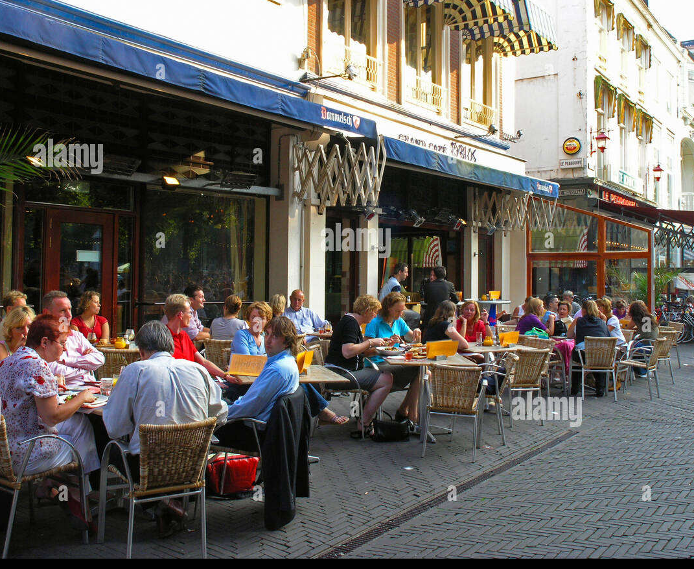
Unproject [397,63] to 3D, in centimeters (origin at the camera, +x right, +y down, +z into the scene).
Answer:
(103, -450, 1452)

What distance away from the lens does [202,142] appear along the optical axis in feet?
35.7

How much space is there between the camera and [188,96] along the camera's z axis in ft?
27.5

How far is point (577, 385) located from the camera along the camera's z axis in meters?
10.7

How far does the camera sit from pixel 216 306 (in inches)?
445

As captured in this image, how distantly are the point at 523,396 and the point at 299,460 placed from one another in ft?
19.5

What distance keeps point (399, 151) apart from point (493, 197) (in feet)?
21.6

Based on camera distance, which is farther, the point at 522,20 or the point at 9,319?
the point at 522,20

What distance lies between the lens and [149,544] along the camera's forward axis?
461cm

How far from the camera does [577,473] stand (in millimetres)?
6281

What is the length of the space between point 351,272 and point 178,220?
4.38 m

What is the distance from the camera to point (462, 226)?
57.9ft

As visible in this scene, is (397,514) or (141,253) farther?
(141,253)

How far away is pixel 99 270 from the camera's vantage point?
9.77 meters

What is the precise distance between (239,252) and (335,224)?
2.52 metres

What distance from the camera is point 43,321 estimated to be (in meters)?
4.69

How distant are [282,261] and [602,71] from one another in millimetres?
16429

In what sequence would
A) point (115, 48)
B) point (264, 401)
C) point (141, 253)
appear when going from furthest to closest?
point (141, 253)
point (115, 48)
point (264, 401)

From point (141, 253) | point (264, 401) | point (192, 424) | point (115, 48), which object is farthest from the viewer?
point (141, 253)

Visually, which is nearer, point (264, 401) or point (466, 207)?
point (264, 401)

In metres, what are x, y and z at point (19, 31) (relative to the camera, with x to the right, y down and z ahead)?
(-2.96, -2.28, 6.46)

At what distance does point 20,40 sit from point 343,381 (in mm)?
4415
